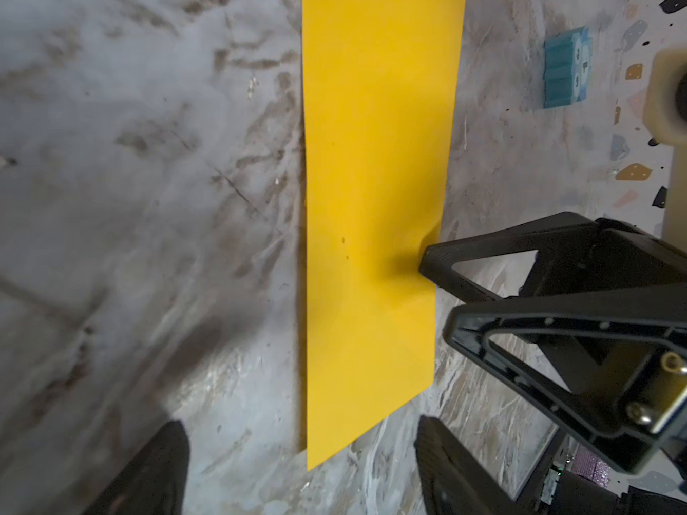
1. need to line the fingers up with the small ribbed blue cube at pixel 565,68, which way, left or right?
right
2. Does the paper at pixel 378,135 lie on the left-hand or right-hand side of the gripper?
right
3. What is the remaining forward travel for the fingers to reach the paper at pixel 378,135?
8.8cm
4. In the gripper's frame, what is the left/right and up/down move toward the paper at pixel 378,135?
3.3cm right; 6.1cm up
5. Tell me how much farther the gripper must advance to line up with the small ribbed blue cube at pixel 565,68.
23.3cm
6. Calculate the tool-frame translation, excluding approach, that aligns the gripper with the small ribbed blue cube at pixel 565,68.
20.7cm right; 8.2cm up
